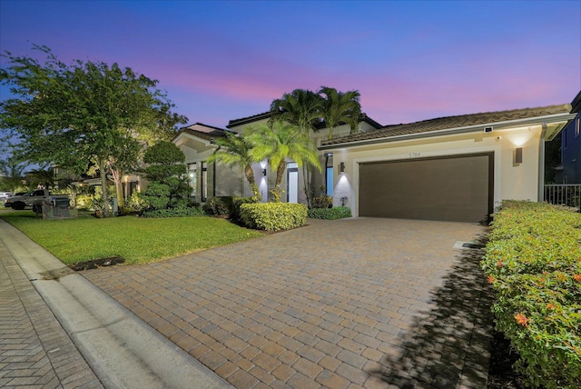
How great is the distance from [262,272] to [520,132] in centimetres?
1040

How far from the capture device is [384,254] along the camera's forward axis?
6156 millimetres

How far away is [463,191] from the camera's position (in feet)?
35.7

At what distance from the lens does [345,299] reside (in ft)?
12.6

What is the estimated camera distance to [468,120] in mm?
11125

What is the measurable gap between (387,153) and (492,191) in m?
4.31

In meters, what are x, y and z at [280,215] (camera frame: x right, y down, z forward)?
(-0.38, 0.78, 9.88)

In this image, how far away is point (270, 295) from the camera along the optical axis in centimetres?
406

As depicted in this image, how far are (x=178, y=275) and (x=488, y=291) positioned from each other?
5177mm

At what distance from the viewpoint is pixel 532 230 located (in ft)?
13.3

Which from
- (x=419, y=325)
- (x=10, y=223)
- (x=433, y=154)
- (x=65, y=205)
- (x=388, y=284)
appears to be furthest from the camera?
(x=65, y=205)

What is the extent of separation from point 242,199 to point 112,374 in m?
11.5

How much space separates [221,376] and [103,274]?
4.18m

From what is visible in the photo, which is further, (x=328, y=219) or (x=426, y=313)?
(x=328, y=219)

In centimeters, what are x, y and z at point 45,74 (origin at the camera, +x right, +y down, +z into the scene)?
(-1251, -610, 1380)

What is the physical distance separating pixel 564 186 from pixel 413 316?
1283 centimetres

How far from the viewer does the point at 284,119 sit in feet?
51.4

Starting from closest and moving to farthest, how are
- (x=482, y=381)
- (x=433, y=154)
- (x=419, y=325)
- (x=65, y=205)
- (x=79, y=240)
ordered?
(x=482, y=381) < (x=419, y=325) < (x=79, y=240) < (x=433, y=154) < (x=65, y=205)

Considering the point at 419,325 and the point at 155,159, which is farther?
the point at 155,159

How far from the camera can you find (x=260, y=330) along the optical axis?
3090mm

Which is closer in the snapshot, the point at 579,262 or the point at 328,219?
the point at 579,262

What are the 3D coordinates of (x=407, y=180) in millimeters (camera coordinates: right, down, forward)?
(5256, -634, 12164)

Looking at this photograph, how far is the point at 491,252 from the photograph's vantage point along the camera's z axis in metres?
3.08
